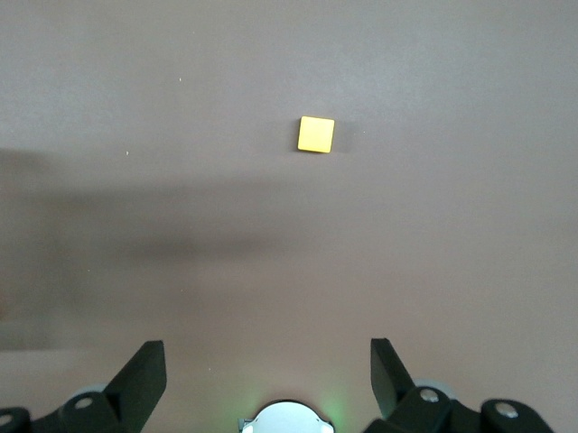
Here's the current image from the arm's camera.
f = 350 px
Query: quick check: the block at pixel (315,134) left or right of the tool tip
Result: Right!
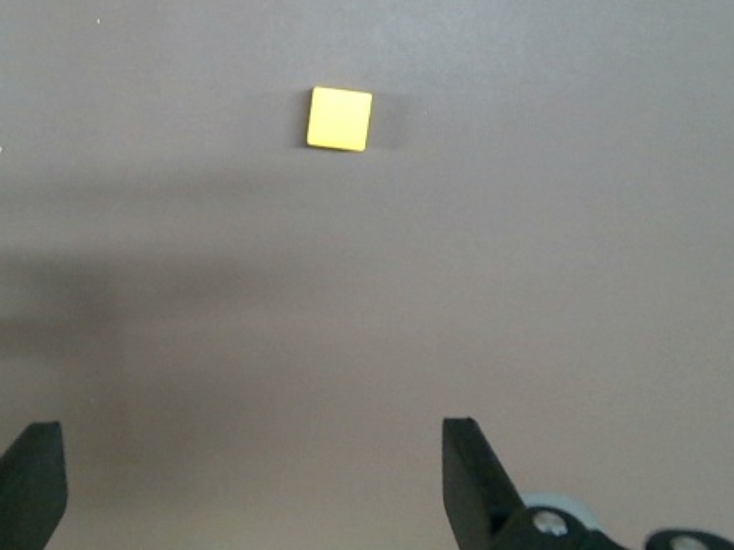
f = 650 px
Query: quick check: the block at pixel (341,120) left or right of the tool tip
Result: Right!
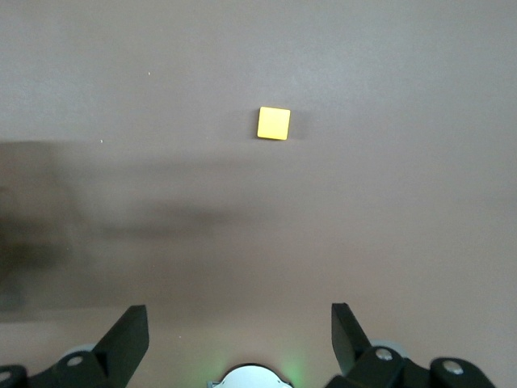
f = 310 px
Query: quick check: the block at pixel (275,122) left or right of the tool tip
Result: Right!
